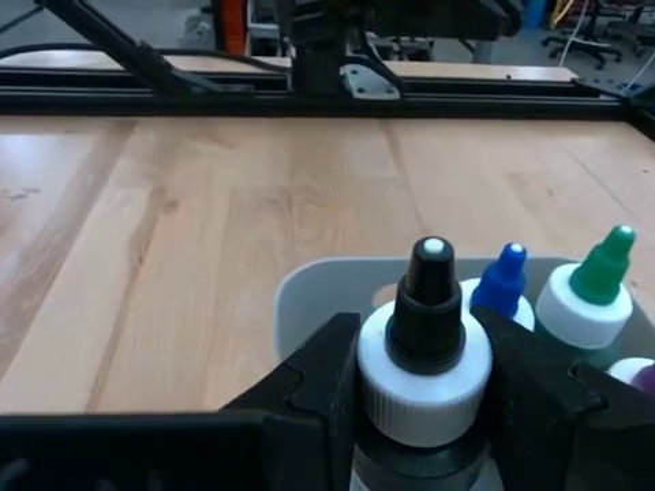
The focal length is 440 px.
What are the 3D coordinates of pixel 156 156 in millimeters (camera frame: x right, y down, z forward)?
(-144, -76, 392)

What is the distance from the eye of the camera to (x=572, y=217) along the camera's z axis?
335 mm

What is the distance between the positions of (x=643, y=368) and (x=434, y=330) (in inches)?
2.89

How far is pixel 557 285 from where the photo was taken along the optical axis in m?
0.135

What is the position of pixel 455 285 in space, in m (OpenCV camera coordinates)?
(0.023, 0.007, 0.077)

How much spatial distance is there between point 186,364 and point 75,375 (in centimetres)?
5.1

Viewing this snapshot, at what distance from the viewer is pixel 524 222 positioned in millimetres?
329

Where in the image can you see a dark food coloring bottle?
(425, 343)

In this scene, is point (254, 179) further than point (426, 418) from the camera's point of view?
Yes

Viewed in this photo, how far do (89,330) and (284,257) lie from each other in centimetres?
11.6

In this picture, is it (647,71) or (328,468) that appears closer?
(328,468)

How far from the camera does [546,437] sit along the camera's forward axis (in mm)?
63

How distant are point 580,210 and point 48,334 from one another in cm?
37.5

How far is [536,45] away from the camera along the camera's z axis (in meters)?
3.098

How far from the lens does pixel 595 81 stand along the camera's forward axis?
1.728ft

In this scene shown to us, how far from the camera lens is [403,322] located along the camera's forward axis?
7.9 centimetres

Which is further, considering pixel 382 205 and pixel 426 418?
pixel 382 205

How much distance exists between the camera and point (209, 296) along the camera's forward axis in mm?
268
